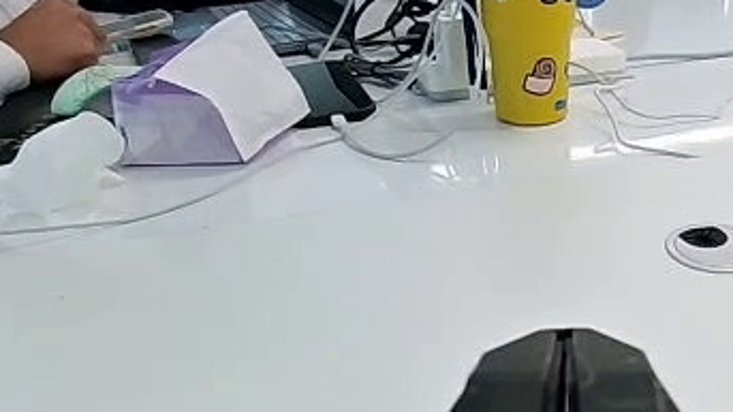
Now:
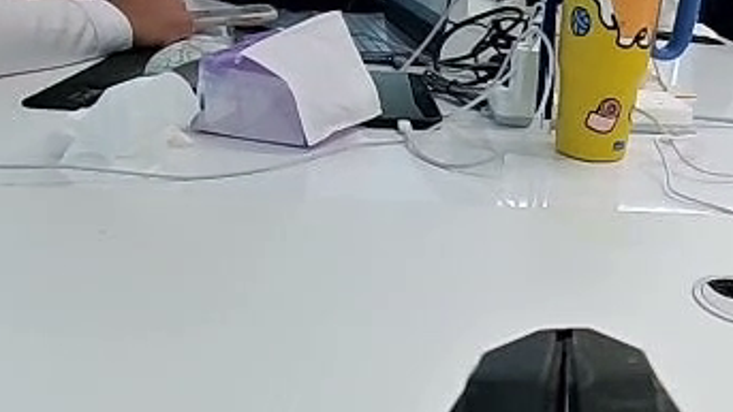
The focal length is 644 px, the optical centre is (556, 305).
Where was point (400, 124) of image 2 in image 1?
[334, 120]
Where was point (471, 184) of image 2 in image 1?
[423, 173]
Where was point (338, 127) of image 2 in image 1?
[270, 135]
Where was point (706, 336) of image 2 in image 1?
[685, 289]
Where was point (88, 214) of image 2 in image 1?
[38, 280]
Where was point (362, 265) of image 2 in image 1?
[336, 281]
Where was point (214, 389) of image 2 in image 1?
out of view
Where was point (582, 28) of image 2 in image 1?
out of view
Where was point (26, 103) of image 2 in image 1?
out of view
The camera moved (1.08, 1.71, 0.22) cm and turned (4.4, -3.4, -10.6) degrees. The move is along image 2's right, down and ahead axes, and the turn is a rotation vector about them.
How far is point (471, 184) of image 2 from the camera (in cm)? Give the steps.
In image 1: (423, 173)
Lens distortion: small
Corrected for the turn = (423, 173) rotated by (-4.4, 3.4, 10.6) degrees = (485, 206)
Shift in y = 206 - 184 = 22 px
Pixels from centre = 206 - 305 = -99 px
Depth = (focal length * move down - pixels from centre * move ahead) / shift = (644 * 1.71 - (-99) * 0.22) / 22 = (1101.24 - (-21.78)) / 22 = 1123.02 / 22 = 51.0 cm
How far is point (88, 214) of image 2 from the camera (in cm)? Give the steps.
In image 1: (38, 280)
Lens distortion: small
Corrected for the turn = (38, 280) rotated by (-4.4, 3.4, 10.6) degrees = (109, 242)
Shift in y = 242 - 214 = 28 px
Pixels from centre = 242 - 305 = -63 px
Depth = (focal length * move down - pixels from centre * move ahead) / shift = (644 * 1.71 - (-63) * 0.22) / 28 = (1101.24 - (-13.86)) / 28 = 1115.1 / 28 = 39.8 cm
